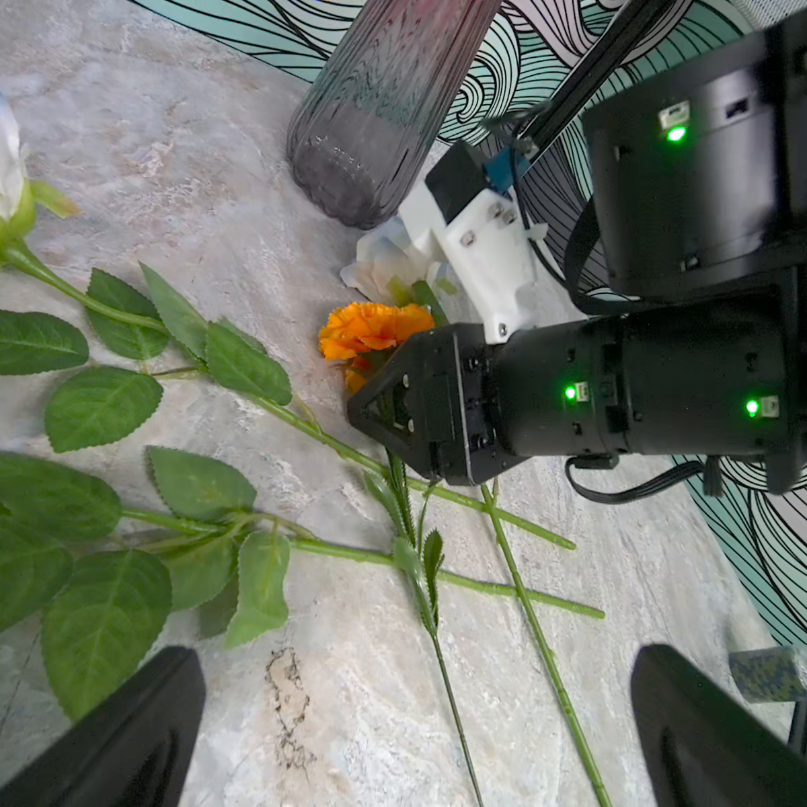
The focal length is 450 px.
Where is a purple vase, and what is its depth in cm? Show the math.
Position in the image: (368, 116)
Edges: (326, 64), (441, 121)
Span in the image = sqrt((441 - 326)^2 + (121 - 64)^2) = 128 px
Physical span ≈ 8.8 cm
Distance = focal length * physical span / span in the image = 450 * 8.8 / 128 = 30.9 cm
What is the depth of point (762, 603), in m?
0.57
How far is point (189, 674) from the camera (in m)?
0.09
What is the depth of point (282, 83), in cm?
41.4
